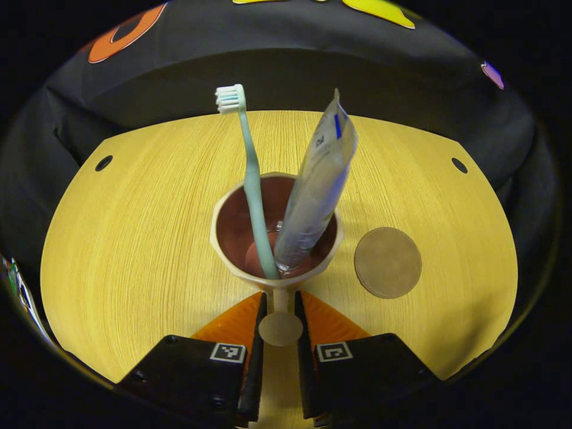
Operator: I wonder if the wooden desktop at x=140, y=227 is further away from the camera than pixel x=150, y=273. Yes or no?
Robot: yes
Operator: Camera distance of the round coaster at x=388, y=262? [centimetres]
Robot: approx. 22.4 centimetres
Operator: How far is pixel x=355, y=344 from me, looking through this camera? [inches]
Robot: approx. 2.5 inches
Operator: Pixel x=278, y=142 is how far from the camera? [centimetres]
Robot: approx. 33.2 centimetres
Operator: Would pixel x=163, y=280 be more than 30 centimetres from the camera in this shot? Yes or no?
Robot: no
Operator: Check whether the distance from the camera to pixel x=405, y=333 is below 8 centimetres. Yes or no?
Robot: no
